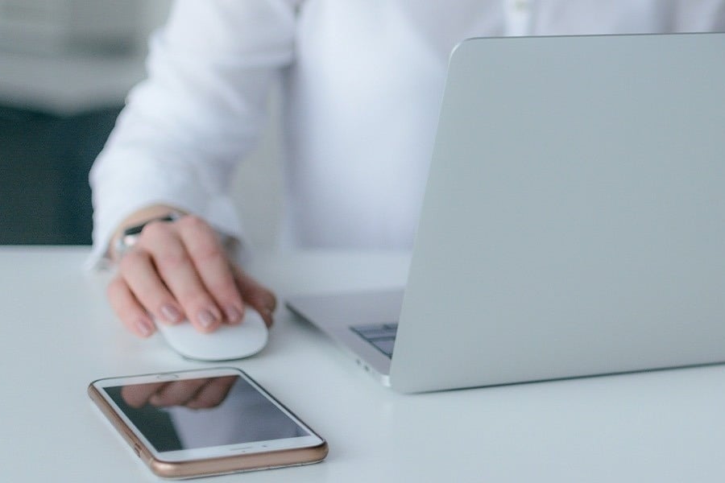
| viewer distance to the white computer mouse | 1.026 m |
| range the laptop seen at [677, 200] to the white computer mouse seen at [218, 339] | 0.288 m |
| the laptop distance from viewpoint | 0.949 m |
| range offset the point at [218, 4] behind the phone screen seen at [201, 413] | 0.574 m |
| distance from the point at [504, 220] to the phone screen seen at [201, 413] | 0.185 m |
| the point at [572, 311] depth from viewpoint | 0.960 m |
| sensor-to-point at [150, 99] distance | 1.442 m |
